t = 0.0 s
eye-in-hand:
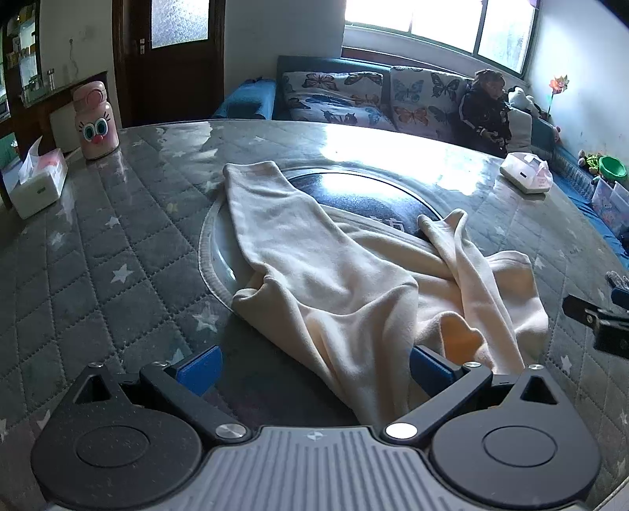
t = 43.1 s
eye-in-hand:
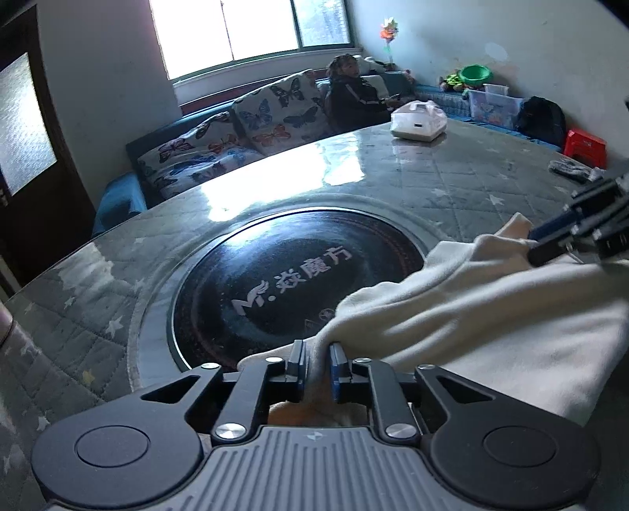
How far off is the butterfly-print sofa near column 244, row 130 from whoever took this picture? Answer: 1.581 metres
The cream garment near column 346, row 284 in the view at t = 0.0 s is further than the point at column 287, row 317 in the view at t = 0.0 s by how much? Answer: 0.039 metres
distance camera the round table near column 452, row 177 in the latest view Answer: 0.349 metres
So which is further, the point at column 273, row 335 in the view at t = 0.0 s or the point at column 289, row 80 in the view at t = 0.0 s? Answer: The point at column 289, row 80 in the view at t = 0.0 s
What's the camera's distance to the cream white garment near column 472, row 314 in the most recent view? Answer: 0.150 metres
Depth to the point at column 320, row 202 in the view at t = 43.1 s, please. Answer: 0.346 metres
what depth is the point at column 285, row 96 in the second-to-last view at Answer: 1.462 metres
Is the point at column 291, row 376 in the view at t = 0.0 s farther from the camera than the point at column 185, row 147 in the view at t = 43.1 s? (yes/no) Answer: No
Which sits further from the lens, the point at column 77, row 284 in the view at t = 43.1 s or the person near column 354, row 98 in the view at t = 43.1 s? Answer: The person near column 354, row 98 in the view at t = 43.1 s
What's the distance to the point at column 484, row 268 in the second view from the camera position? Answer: 0.178 metres
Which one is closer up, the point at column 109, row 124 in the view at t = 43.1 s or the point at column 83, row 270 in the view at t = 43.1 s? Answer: The point at column 83, row 270 in the view at t = 43.1 s
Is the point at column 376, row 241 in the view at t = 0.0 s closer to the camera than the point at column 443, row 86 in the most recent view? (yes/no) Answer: Yes
